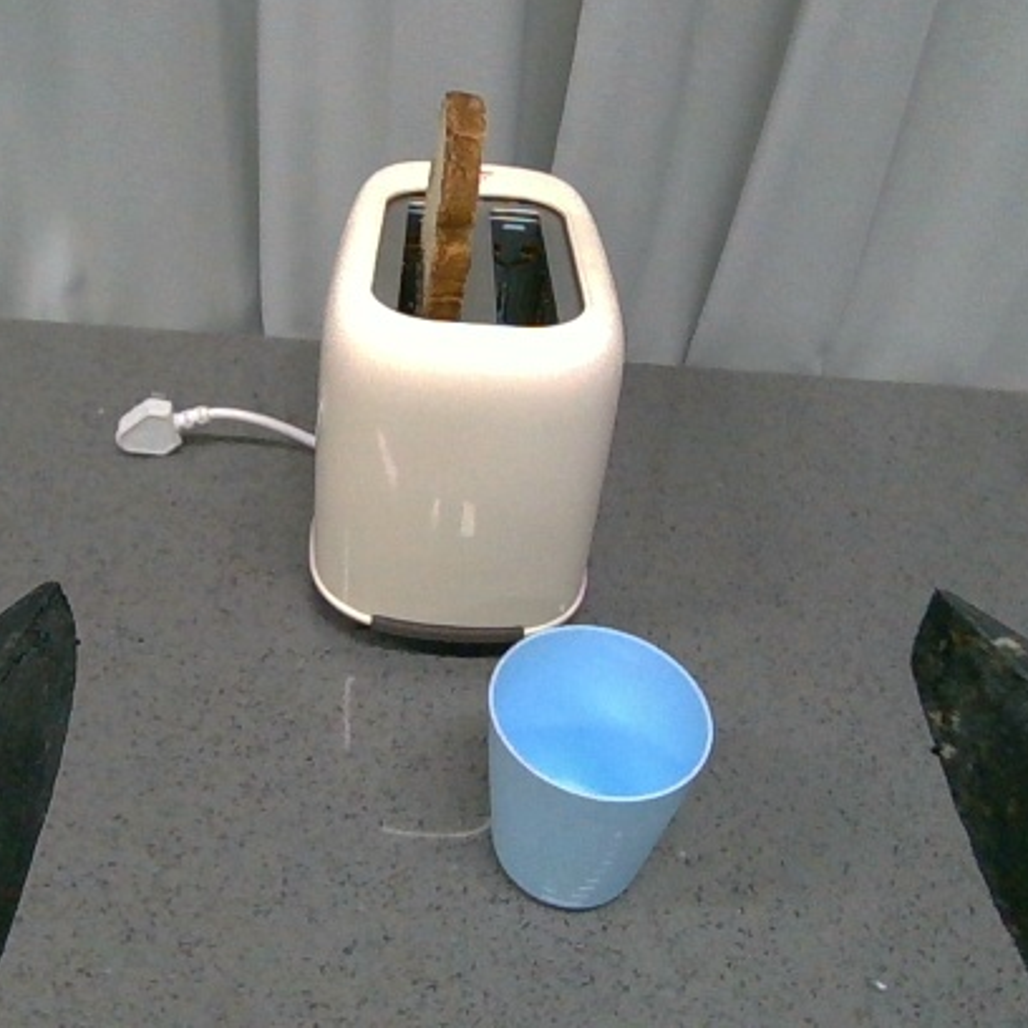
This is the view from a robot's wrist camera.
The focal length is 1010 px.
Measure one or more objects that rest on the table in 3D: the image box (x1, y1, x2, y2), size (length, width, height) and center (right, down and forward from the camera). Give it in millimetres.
- light blue cup: [489, 625, 713, 910]; [78, 76, 84]; [26, 100, 393] mm

